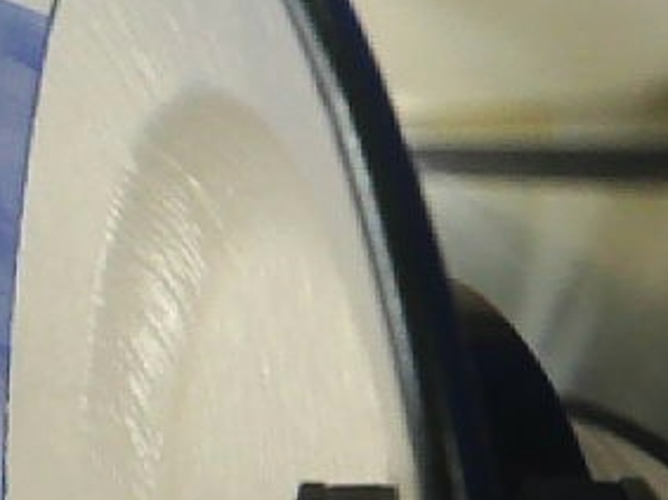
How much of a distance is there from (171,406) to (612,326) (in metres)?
0.154

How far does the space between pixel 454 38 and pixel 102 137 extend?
0.135 metres

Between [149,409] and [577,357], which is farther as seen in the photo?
[577,357]

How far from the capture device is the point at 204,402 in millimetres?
214

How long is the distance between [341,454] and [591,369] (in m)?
0.187

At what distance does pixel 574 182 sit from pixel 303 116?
246mm

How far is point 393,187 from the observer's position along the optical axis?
0.330 ft

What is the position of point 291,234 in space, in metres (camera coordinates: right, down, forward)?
(-0.006, -0.002, 0.177)

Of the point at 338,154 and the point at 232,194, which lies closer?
the point at 338,154

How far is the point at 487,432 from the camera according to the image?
9.4 centimetres

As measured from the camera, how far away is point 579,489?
4.12 inches

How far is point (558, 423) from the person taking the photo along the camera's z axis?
14.1 cm

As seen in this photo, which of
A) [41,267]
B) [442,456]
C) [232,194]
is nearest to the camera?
[442,456]

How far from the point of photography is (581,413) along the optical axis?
326 mm

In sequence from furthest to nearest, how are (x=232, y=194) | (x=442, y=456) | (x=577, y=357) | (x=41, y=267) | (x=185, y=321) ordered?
(x=577, y=357)
(x=41, y=267)
(x=185, y=321)
(x=232, y=194)
(x=442, y=456)

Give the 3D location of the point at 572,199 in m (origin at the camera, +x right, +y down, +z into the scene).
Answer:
(0.073, -0.015, 0.354)

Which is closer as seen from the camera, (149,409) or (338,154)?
(338,154)

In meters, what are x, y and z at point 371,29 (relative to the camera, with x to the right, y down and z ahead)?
(0.011, -0.063, 0.336)

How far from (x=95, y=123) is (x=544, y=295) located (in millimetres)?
170

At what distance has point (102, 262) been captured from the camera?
235 millimetres

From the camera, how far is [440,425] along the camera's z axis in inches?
3.57

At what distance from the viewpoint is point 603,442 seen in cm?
31.3

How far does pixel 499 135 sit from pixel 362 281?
289 millimetres
